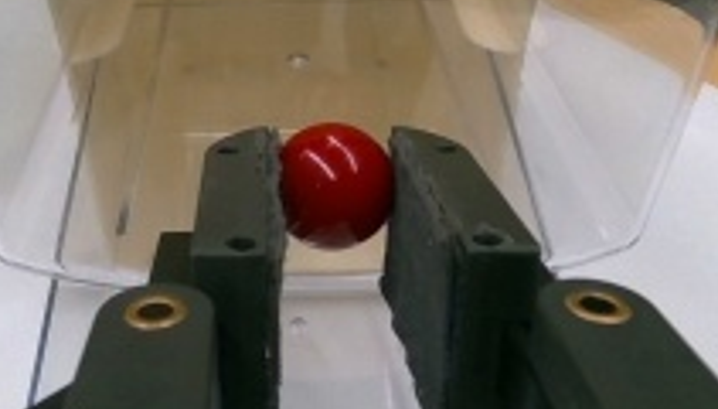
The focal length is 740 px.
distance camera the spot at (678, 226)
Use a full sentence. The scene depth at the spot at (678, 226) is 0.307 m.
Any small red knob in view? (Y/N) Y.
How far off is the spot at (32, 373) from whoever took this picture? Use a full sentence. The camera is separated from the spot at (32, 373) by 0.236 m.
